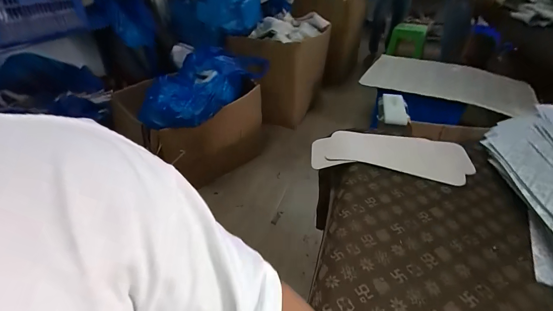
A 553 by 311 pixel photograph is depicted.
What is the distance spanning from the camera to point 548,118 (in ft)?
1.927

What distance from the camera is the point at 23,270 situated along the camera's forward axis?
12.9 centimetres

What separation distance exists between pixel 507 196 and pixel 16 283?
2.341ft

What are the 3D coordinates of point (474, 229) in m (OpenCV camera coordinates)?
(0.346, 0.129, 0.490)

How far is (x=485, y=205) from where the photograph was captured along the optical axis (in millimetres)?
532

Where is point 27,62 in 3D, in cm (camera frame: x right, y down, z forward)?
(-127.2, -47.5, 143.1)

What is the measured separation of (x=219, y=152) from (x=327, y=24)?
4.138 ft

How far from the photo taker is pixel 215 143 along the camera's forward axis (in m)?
1.838

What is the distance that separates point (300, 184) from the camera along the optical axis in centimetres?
198.0

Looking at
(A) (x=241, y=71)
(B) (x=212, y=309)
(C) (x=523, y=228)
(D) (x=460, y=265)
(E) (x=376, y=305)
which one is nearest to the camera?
(B) (x=212, y=309)

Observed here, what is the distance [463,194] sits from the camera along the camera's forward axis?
558 mm

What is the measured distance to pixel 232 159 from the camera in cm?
193.9

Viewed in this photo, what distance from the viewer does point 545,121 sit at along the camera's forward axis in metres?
0.583

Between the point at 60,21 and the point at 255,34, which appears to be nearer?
the point at 60,21

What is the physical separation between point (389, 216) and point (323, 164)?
8.00 inches

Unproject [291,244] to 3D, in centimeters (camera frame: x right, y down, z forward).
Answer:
(7.4, 43.4, 135.9)

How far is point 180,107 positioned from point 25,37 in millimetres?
588

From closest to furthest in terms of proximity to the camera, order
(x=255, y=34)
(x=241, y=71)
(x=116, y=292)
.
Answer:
(x=116, y=292)
(x=241, y=71)
(x=255, y=34)

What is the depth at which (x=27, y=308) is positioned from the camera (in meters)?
0.129

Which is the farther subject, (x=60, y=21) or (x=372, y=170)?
(x=60, y=21)

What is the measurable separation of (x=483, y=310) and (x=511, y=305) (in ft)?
0.146

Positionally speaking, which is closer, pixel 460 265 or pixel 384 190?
pixel 460 265

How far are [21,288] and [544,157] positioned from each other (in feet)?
2.402
